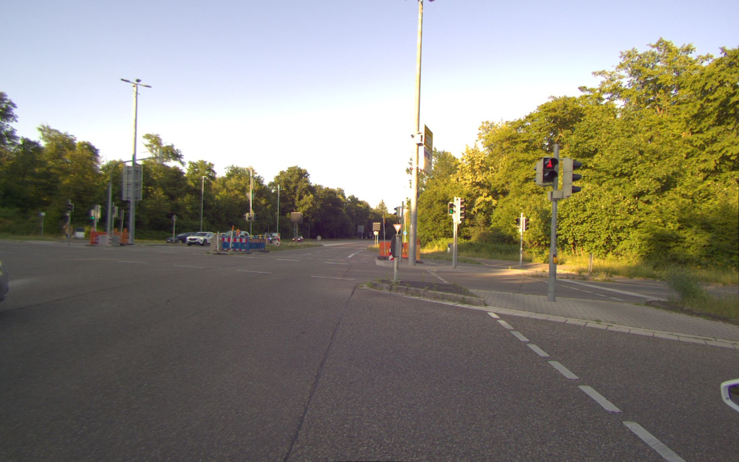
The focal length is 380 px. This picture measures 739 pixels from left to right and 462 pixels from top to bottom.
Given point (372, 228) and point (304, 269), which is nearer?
point (304, 269)

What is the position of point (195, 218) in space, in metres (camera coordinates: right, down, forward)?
(-30.63, -2.59, 65.78)

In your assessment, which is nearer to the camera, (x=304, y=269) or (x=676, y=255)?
(x=304, y=269)

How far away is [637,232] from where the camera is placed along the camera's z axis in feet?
82.8

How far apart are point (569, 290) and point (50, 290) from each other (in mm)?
12288

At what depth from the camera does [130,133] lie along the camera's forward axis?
3465 cm

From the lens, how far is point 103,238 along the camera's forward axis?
3021 cm

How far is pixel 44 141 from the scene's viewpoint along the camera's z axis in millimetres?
68043

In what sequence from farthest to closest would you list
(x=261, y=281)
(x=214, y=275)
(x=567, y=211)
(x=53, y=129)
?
(x=53, y=129), (x=567, y=211), (x=214, y=275), (x=261, y=281)

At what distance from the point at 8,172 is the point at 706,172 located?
267ft

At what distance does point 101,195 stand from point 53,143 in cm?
3203

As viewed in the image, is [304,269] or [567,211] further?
[567,211]

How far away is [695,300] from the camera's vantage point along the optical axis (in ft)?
25.4

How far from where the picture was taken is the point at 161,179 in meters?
65.0

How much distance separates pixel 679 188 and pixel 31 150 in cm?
7947

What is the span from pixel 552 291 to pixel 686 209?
2434cm

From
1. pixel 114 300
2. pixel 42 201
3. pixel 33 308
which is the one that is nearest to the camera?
pixel 33 308

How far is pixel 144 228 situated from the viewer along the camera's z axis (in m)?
53.0

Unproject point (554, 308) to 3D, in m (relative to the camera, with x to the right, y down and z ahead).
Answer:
(3.56, 1.40, 7.42)

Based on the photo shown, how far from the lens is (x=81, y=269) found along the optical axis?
11.2 m

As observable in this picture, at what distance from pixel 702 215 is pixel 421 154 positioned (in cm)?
1898

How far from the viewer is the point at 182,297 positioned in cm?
735

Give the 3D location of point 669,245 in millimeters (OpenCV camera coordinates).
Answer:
(19087, 711, 24376)
